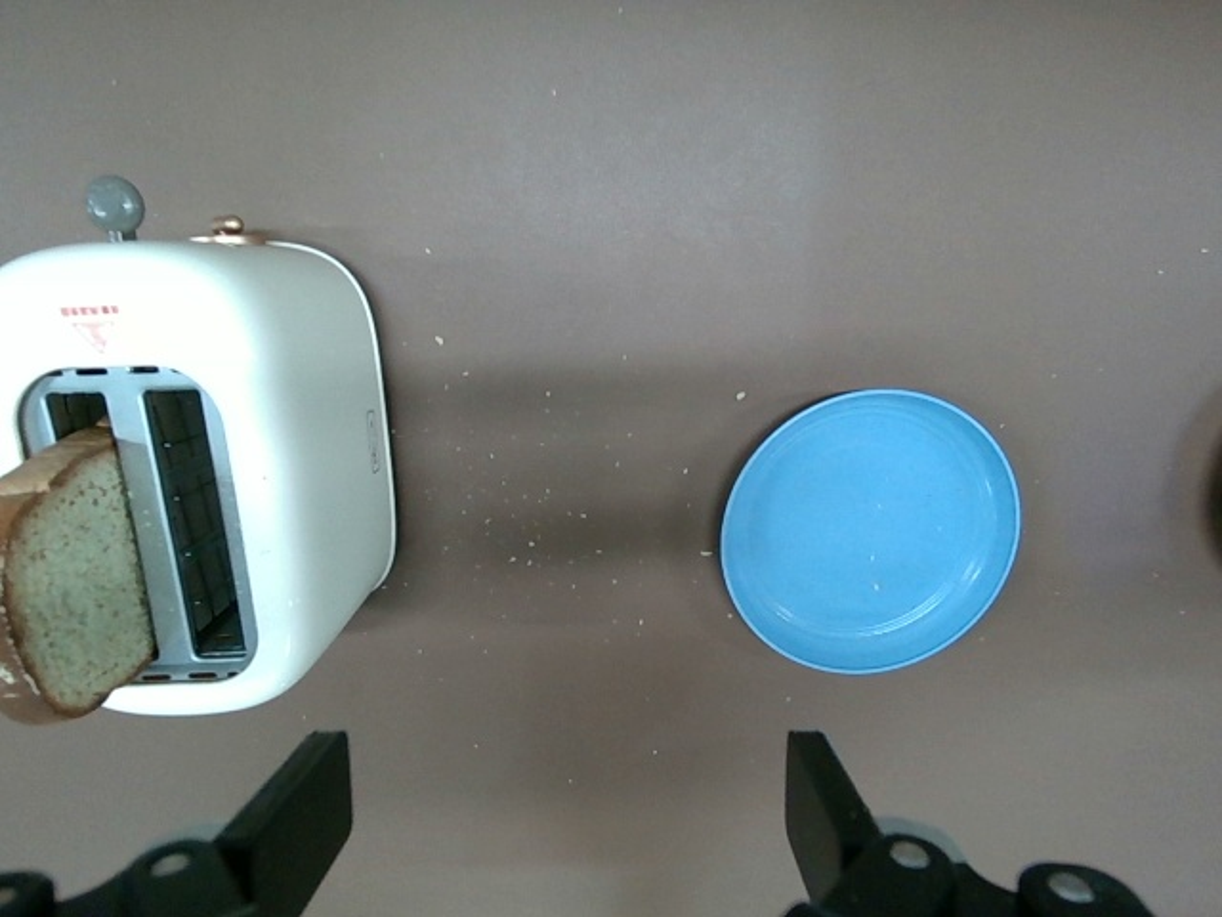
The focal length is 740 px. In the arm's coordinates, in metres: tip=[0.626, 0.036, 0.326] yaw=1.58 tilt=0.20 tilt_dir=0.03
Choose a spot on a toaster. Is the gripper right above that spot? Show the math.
Toaster: at (222, 348)
Spot straight below the gripper: (599, 418)
Error right in the picture ≈ -0.153 m
Error up in the picture ≈ 0.068 m
Picture right, in the arm's axes = (cos(yaw), sin(yaw)) = (cos(1.58), sin(1.58)) = (-0.009, 1.000)
Picture up, in the arm's axes = (-sin(yaw), cos(yaw)) = (-1.000, -0.009)
Move = error right × picture right + error up × picture up = -0.153 × (-0.009, 1.000) + 0.068 × (-1.000, -0.009) = (-0.067, -0.154) m
New position = tip + move = (0.626, 0.036) + (-0.067, -0.154) = (0.559, -0.118) m
Distance to move = √((-0.067)² + (-0.154)²) = 0.168 m
Lined up (within 0.02 m)? 0.168 ≥ 0.02, so no
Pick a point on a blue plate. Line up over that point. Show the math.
Blue plate: at (871, 524)
Spot straight below the gripper: (599, 418)
Error right in the picture ≈ 0.183 m
Error up in the picture ≈ -0.076 m
Picture right, in the arm's axes = (cos(yaw), sin(yaw)) = (cos(1.58), sin(1.58)) = (-0.009, 1.000)
Picture up, in the arm's axes = (-sin(yaw), cos(yaw)) = (-1.000, -0.009)
Move = error right × picture right + error up × picture up = 0.183 × (-0.009, 1.000) + (-0.076) × (-1.000, -0.009) = (0.074, 0.184) m
New position = tip + move = (0.626, 0.036) + (0.074, 0.184) = (0.700, 0.220) m
Distance to move = √(0.074² + 0.184²) = 0.198 m
Already lined up (within 0.02 m)? 0.198 ≥ 0.02, so no
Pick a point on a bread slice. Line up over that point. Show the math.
Bread slice: at (73, 600)
Spot straight below the gripper: (599, 418)
Error right in the picture ≈ -0.208 m
Error up in the picture ≈ -0.026 m
Picture right, in the arm's axes = (cos(yaw), sin(yaw)) = (cos(1.58), sin(1.58)) = (-0.009, 1.000)
Picture up, in the arm's axes = (-sin(yaw), cos(yaw)) = (-1.000, -0.009)
Move = error right × picture right + error up × picture up = -0.208 × (-0.009, 1.000) + (-0.026) × (-1.000, -0.009) = (0.028, -0.208) m
New position = tip + move = (0.626, 0.036) + (0.028, -0.208) = (0.654, -0.172) m
Distance to move = √(0.028² + (-0.208)²) = 0.210 m
Already lined up (within 0.02 m)? 0.210 ≥ 0.02, so no
